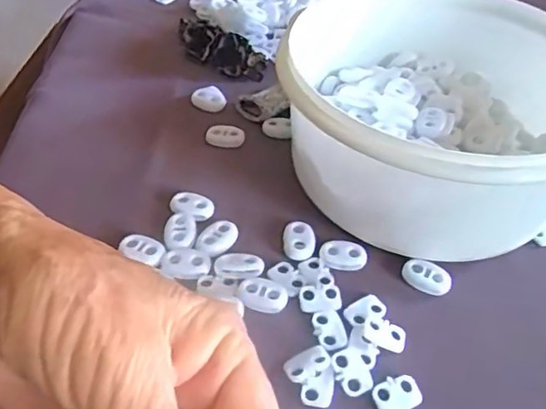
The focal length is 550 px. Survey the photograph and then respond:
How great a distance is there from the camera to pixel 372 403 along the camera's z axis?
21.6cm

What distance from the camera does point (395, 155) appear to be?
211 millimetres

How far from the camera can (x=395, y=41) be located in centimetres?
33.2

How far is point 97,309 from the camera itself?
0.16m

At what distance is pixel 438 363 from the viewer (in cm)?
23.0

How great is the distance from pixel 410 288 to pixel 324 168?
69 millimetres

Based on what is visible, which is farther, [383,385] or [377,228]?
[377,228]

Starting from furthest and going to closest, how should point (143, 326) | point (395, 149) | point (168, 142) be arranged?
point (168, 142), point (395, 149), point (143, 326)

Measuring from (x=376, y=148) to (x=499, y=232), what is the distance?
85 mm

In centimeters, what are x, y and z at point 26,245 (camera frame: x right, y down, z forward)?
(-7.3, 1.2, 16.7)

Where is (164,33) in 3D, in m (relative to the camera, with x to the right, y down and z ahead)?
(-0.082, -0.130, 0.416)

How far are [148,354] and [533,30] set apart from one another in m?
0.26

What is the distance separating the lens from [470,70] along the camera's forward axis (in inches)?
12.95

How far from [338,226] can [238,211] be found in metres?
0.06

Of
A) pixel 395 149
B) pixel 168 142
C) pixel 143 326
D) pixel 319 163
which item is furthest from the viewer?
pixel 168 142

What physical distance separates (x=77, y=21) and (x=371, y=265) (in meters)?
0.31

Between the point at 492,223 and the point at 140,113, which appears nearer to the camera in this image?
the point at 492,223

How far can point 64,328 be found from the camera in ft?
0.50

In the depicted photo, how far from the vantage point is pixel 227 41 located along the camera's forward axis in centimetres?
37.1

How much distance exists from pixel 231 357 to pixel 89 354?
0.149ft

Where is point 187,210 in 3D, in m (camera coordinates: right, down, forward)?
(-0.043, 0.003, 0.280)

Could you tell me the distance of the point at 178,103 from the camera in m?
0.35
